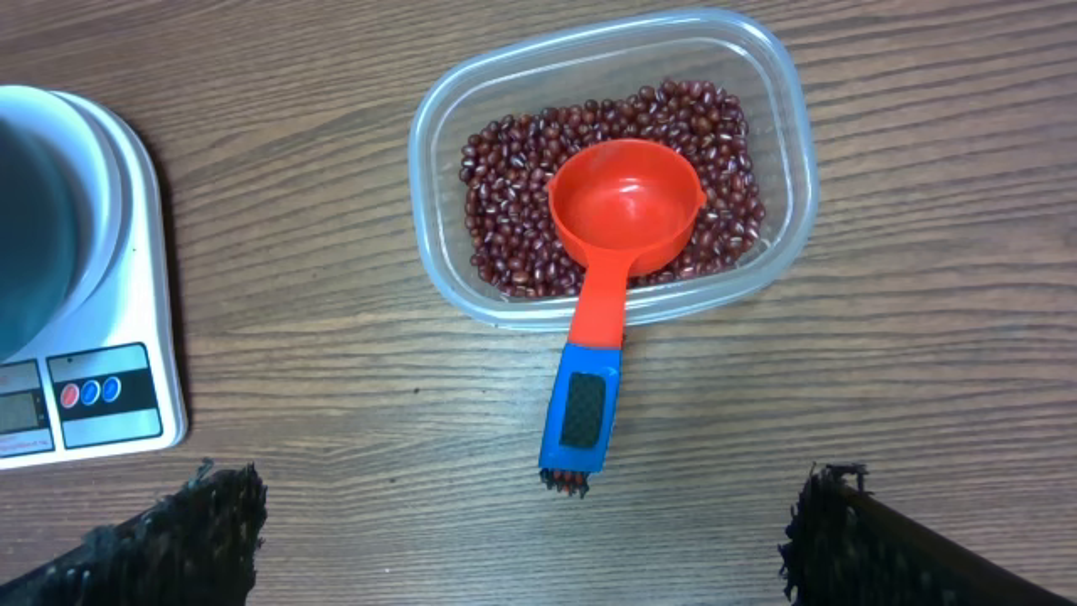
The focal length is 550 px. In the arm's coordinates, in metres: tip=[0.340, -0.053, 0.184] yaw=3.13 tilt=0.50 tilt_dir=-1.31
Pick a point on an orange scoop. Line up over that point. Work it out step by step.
Orange scoop: pixel (626, 192)
Going straight down, the gripper lands at: (575, 415)
Offset right in the picture ≈ 0.018 m
Offset up in the picture ≈ 0.095 m
Picture right, in the arm's axes = (cos(yaw), sin(yaw)) = (cos(3.13), sin(3.13)) = (-1.000, 0.012)
Picture up, in the arm's axes = (-sin(yaw), cos(yaw)) = (-0.012, -1.000)
Move = offset right × picture right + offset up × picture up = 0.018 × (-1.000, 0.012) + 0.095 × (-0.012, -1.000) = (-0.019, -0.095) m
Goal = tip + move = (0.340, -0.053) + (-0.019, -0.095) = (0.321, -0.148) m
Distance to move = √((-0.019)² + (-0.095)²) = 0.097 m
Lined up before the move (within 0.02 m)? 0.097 ≥ 0.02, so no
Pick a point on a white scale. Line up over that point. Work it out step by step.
White scale: pixel (91, 398)
Going straight down, the gripper lands at: (575, 415)
Offset right in the picture ≈ -0.288 m
Offset up in the picture ≈ -0.012 m, ignoring height (the point only appears above the landing spot because of the viewpoint)
Picture right, in the arm's axes = (cos(yaw), sin(yaw)) = (cos(3.13), sin(3.13)) = (-1.000, 0.012)
Picture up, in the arm's axes = (-sin(yaw), cos(yaw)) = (-0.012, -1.000)
Move = offset right × picture right + offset up × picture up = -0.288 × (-1.000, 0.012) + (-0.012) × (-0.012, -1.000) = (0.288, 0.009) m
Goal = tip + move = (0.340, -0.053) + (0.288, 0.009) = (0.628, -0.044) m
Distance to move = √(0.288² + 0.009²) = 0.288 m
Lined up before the move (within 0.02 m)? 0.288 ≥ 0.02, so no
